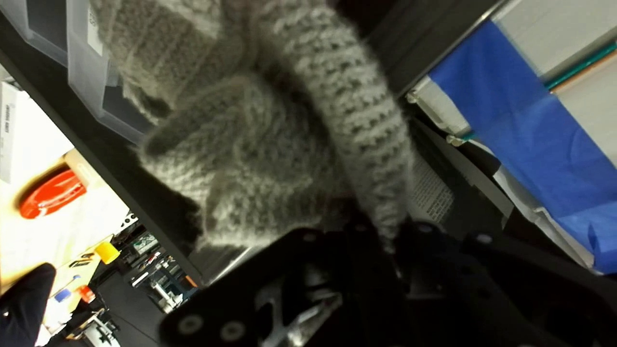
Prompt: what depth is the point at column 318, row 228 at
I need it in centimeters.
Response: 15.4 centimeters

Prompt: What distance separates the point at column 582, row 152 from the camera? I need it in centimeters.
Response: 19.6 centimeters

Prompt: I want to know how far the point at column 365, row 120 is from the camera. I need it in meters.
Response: 0.123 meters

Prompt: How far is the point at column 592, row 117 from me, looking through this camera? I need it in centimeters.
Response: 18.5 centimeters

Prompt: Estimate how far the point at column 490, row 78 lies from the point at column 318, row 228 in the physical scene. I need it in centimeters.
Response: 13.4 centimeters

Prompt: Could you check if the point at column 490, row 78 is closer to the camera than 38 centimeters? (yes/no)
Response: yes

